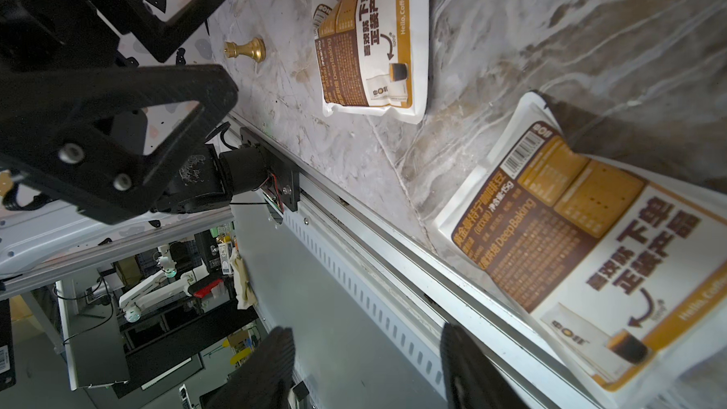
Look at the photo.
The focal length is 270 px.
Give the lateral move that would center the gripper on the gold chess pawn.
Left: 163 millimeters
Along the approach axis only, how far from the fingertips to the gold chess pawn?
327 millimeters
